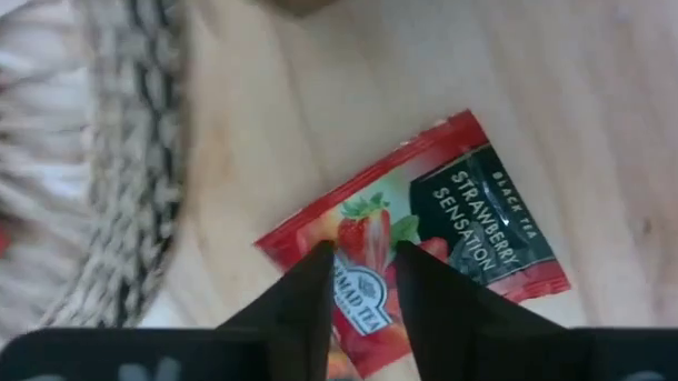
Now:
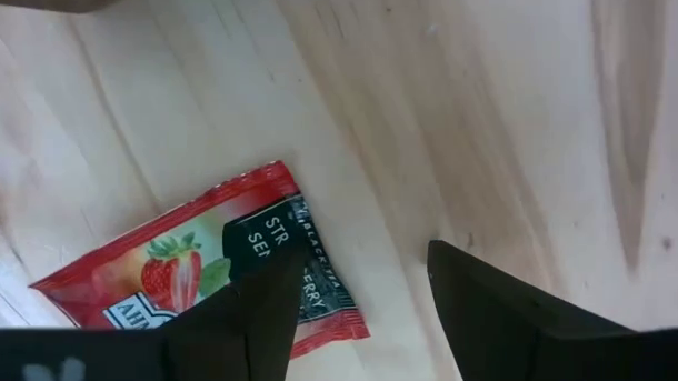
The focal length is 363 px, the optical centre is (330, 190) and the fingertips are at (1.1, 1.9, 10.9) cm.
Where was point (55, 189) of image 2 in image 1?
[244, 175]
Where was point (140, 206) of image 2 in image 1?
[317, 186]
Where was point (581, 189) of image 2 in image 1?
out of view
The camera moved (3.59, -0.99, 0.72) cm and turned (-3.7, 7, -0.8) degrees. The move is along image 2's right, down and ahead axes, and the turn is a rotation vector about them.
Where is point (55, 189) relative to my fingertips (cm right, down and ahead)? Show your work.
Same point in image 1: (244, 175)
Lens distortion: small
With the camera's turn undone = (244, 175) rotated by (3.7, -7, 0.8) degrees = (195, 149)
Shift in x = 195 - 55 = 140 px
Pixels from centre = 195 - 330 = -135 px
Depth = (focal length * move right - pixels from centre * move ahead) / shift = (363 * 3.59 - (-135) * 0.72) / 140 = (1303.17 - (-97.2)) / 140 = 1400.37 / 140 = 10.0 cm
Right of the camera = (x - centre x) * depth / focal length = (55 - 330) * 10.0 / 363 = -7.6 cm
Down from the camera = (y - centre y) * depth / focal length = (189 - 190) * 10.0 / 363 = 0.0 cm
From the fingertips = (right, down, depth) - fingertips = (-7.6, 0.0, 10.0) - (1.1, 1.9, 10.9) = (-8.7, -1.9, -0.9) cm
Is that point where the fingertips would close? no
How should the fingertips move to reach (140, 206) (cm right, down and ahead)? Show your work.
Same point in image 1: (317, 186)
Lens distortion: small
With the camera's turn undone = (317, 186) rotated by (3.7, -7, 0.8) degrees = (272, 162)
Shift in x = 272 - 140 = 132 px
Pixels from centre = 272 - 330 = -58 px
Depth = (focal length * move right - pixels from centre * move ahead) / shift = (363 * 3.59 - (-58) * 0.72) / 132 = (1303.17 - (-41.76)) / 132 = 1344.93 / 132 = 10.2 cm
Right of the camera = (x - centre x) * depth / focal length = (140 - 330) * 10.2 / 363 = -5.3 cm
Down from the camera = (y - centre y) * depth / focal length = (206 - 190) * 10.2 / 363 = 0.4 cm
From the fingertips = (right, down, depth) - fingertips = (-5.3, 0.4, 10.2) - (1.1, 1.9, 10.9) = (-6.4, -1.5, -0.7) cm
Is that point where the fingertips would close? no
